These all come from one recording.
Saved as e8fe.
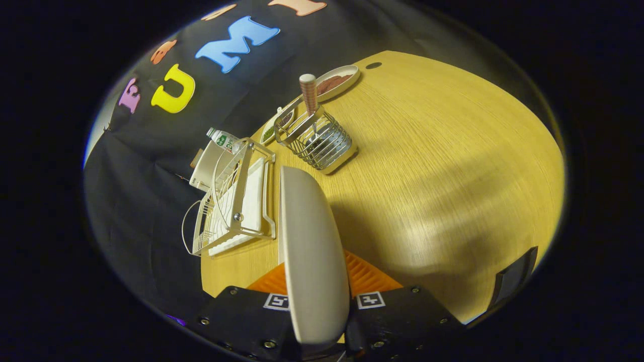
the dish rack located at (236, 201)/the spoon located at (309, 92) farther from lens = The dish rack.
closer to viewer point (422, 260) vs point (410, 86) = Point (422, 260).
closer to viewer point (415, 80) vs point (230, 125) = Point (415, 80).
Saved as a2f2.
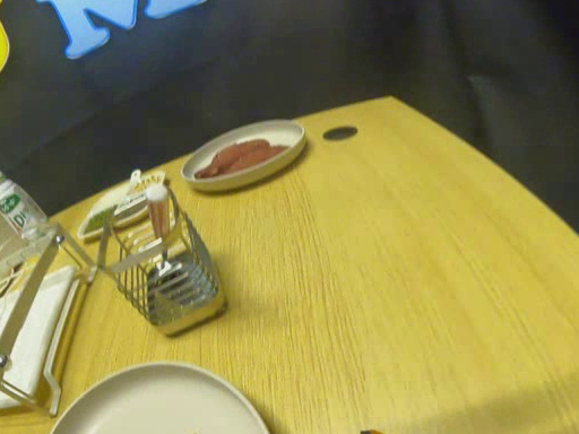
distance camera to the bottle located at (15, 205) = 51cm.
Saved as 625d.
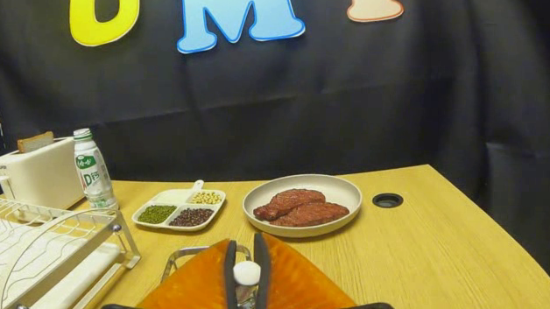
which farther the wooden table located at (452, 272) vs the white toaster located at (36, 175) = The white toaster.
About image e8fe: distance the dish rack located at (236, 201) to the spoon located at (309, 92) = 22cm.
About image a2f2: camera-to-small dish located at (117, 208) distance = 57cm.
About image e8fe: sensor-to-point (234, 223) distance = 22cm.
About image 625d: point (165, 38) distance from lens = 69cm.
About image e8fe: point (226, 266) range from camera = 35cm.
